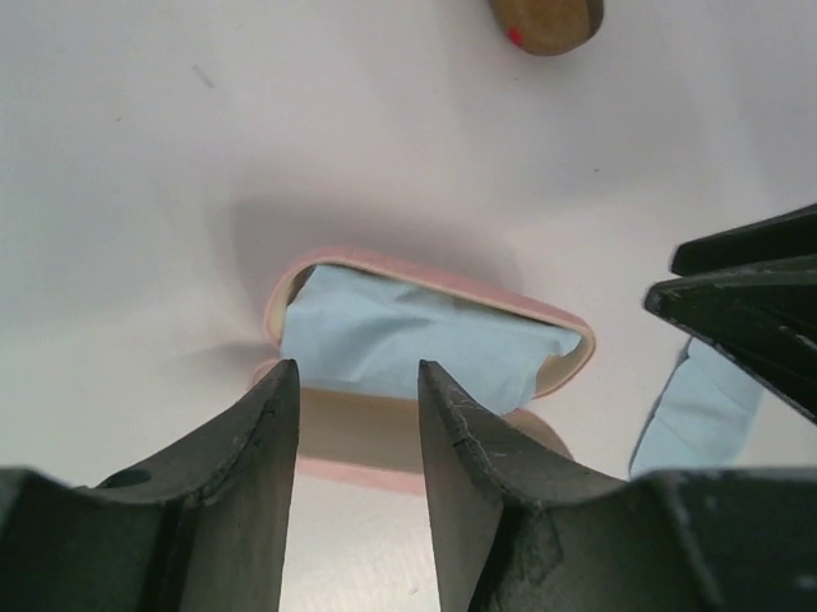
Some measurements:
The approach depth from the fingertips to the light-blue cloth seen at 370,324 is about 2.7 in.
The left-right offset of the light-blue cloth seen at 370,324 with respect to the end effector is 0.2 in right.
